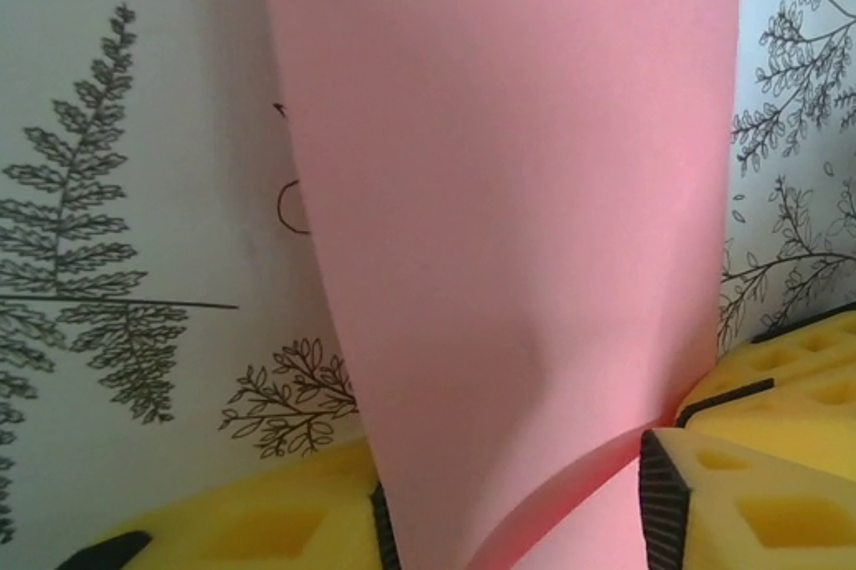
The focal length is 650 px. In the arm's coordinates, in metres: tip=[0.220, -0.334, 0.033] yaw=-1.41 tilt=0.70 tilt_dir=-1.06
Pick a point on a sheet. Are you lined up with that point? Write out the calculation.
Sheet: pixel (514, 154)
Spot straight below the gripper: (495, 430)
Gap right in the image ≈ 0.007 m
Gap up in the image ≈ 0.042 m
Image right, in the arm's axes = (cos(yaw), sin(yaw)) = (cos(-1.41), sin(-1.41)) = (0.160, -0.987)
Image up, in the arm's axes = (-sin(yaw), cos(yaw)) = (0.987, 0.160)
Move = gap right × image right + gap up × image up = 0.007 × (0.160, -0.987) + 0.042 × (0.987, 0.160) = (0.043, 0.000) m
New position = tip + move = (0.220, -0.334) + (0.043, 0.000) = (0.263, -0.334) m
Distance to move = √(0.043² + 0.000²) = 0.043 m
Lined up (within 0.02 m)? 0.043 ≥ 0.02, so no
